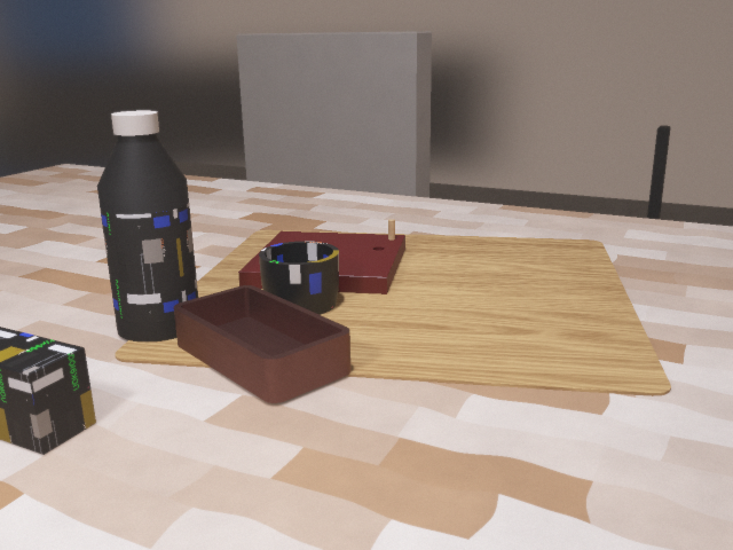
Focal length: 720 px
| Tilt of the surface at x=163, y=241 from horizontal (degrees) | 90 |
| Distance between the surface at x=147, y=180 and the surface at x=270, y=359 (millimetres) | 157 |
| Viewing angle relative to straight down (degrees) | 71 |
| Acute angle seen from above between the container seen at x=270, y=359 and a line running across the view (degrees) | 48 |
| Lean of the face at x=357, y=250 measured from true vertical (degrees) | 90 |
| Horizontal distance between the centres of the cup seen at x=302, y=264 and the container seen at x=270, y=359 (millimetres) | 98 |
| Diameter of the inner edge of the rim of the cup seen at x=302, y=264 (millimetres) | 53 |
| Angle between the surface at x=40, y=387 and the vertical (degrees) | 0 |
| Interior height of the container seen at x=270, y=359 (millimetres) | 24 |
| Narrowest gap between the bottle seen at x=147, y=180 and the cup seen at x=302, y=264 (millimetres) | 49 |
